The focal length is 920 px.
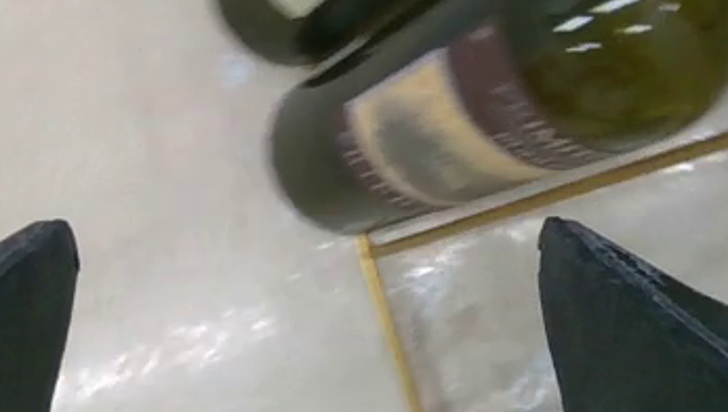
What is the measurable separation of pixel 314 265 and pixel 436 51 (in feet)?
0.608

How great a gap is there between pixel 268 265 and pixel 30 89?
0.162 meters

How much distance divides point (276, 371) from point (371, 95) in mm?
180

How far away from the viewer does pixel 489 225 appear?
16.48 inches

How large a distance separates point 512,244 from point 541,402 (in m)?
0.069

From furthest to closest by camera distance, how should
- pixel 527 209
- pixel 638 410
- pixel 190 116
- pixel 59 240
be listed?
pixel 190 116, pixel 527 209, pixel 59 240, pixel 638 410

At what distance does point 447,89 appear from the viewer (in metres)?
0.271

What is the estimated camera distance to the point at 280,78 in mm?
441

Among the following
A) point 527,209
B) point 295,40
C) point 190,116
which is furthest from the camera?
point 190,116

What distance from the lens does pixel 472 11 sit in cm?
25.8

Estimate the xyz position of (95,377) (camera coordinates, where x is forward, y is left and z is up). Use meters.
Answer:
(0.459, 0.135, -0.086)

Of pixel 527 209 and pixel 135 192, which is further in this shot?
pixel 135 192

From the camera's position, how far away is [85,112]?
46.4cm

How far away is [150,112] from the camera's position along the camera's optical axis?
0.456 metres

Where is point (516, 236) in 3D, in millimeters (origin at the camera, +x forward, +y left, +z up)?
(416, -67, -13)

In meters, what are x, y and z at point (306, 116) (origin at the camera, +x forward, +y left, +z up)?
(0.357, 0.023, 0.035)

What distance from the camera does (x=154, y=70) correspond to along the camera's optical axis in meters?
0.456

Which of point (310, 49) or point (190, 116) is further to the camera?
point (190, 116)

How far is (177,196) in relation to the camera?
452 mm

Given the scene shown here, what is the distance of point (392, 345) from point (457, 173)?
0.149m

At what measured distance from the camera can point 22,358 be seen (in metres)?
0.121

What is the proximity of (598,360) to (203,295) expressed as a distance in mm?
345

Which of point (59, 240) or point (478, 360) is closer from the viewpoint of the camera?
point (59, 240)
